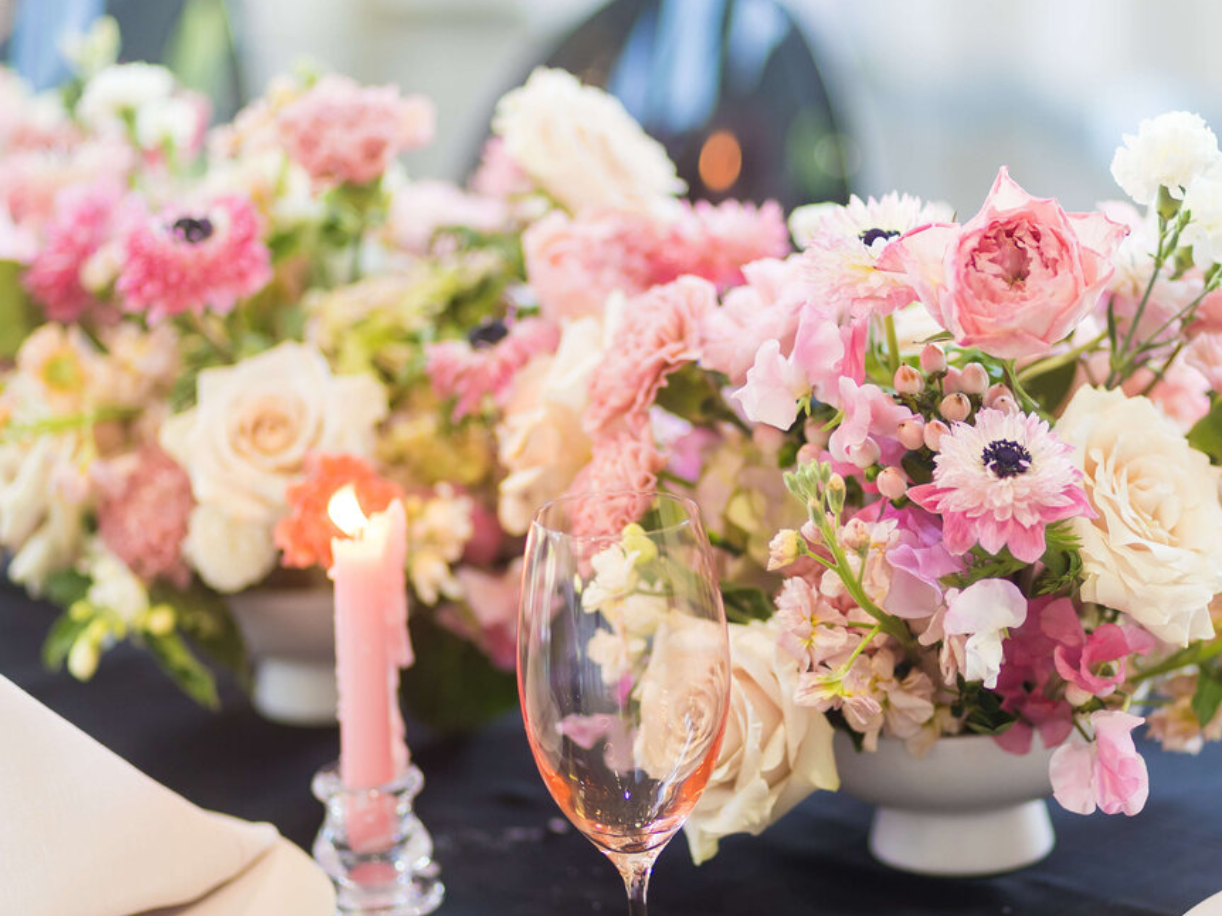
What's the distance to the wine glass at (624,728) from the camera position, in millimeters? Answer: About 850 millimeters.
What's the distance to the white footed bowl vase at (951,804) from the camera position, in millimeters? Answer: About 988 millimeters.
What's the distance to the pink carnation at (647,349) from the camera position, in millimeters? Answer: About 991 millimeters.
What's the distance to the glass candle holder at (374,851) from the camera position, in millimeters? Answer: About 1002 millimeters.
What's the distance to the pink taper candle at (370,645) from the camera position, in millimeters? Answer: About 995 millimeters.
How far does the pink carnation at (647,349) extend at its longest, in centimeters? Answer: About 7.7 centimeters.
